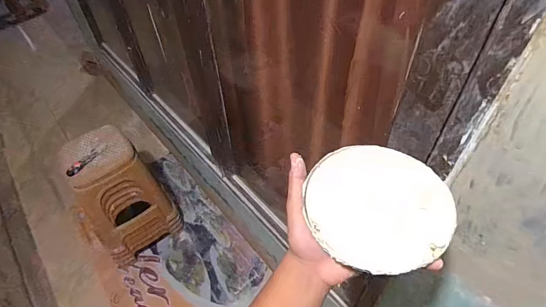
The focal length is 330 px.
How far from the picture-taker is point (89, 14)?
2.102m

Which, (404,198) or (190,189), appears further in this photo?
(190,189)

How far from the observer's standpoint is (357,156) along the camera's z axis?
1.333ft

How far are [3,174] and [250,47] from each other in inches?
71.63

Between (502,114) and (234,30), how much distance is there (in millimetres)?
835

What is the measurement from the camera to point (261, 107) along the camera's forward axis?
1310mm

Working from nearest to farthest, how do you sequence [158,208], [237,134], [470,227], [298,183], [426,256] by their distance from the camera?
[426,256] → [298,183] → [470,227] → [237,134] → [158,208]

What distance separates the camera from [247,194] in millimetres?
1418

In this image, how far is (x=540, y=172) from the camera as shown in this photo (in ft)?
1.326

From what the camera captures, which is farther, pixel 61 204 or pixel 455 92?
pixel 61 204

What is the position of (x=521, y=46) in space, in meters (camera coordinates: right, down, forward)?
(0.247, -0.107, 0.355)

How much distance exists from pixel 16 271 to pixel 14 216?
0.471 metres

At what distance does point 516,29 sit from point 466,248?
34.1 centimetres

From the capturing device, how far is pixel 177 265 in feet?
5.223

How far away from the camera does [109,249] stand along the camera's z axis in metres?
1.487

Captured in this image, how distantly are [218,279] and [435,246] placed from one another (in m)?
1.349

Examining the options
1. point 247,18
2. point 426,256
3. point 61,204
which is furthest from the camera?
point 61,204

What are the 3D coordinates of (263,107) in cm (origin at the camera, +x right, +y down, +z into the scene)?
(-4.0, -17.9, 131.3)

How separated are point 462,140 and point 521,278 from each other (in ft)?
0.733

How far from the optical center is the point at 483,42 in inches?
15.28

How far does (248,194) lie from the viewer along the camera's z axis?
142.1cm

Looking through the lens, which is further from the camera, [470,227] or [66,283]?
[66,283]

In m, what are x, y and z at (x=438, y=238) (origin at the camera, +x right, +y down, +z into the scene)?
(0.160, 0.083, 0.340)
